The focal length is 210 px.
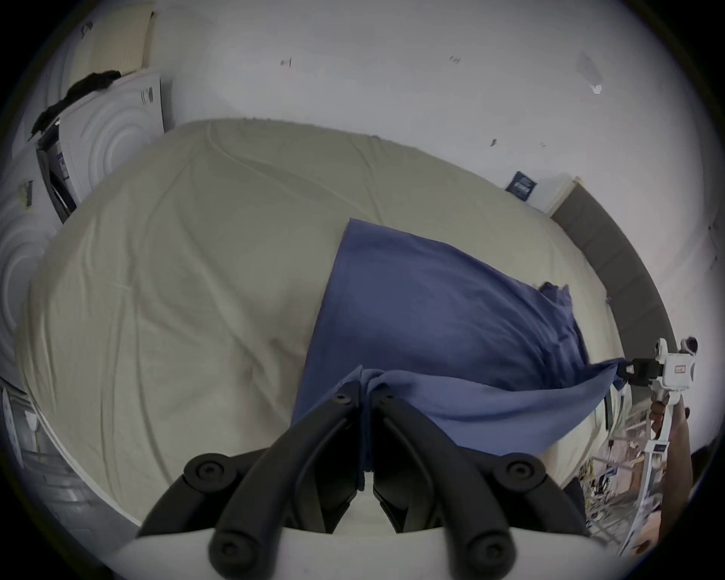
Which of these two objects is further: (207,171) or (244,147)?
(244,147)

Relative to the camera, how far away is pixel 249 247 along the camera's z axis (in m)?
0.261

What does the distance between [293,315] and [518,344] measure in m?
0.331

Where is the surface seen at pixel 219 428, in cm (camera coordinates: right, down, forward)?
(-13.6, 13.1, 14.6)

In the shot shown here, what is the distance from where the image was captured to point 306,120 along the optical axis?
71.5 centimetres

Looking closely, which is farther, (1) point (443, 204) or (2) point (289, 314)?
(1) point (443, 204)

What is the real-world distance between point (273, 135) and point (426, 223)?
21.46 inches

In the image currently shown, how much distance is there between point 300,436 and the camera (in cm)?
6.0

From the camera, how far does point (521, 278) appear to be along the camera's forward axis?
0.399m

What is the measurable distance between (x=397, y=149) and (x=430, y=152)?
26.7 cm

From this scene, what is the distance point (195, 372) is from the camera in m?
0.166

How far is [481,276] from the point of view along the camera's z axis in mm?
331

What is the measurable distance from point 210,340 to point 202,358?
2.2 centimetres

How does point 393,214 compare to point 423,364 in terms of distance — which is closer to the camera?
point 423,364

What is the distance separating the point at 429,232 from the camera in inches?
15.04

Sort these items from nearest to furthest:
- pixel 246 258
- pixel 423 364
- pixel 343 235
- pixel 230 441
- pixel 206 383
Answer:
pixel 230 441, pixel 206 383, pixel 423 364, pixel 246 258, pixel 343 235

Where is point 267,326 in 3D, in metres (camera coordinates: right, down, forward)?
(-0.102, 0.038, 0.215)

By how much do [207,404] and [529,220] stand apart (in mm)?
1079

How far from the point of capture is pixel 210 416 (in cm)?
14.9

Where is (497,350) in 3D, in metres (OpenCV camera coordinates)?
(0.194, 0.086, 0.262)

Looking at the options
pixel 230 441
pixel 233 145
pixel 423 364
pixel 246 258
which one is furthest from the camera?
pixel 233 145

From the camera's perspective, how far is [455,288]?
30.5 cm

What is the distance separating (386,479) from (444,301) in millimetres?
249
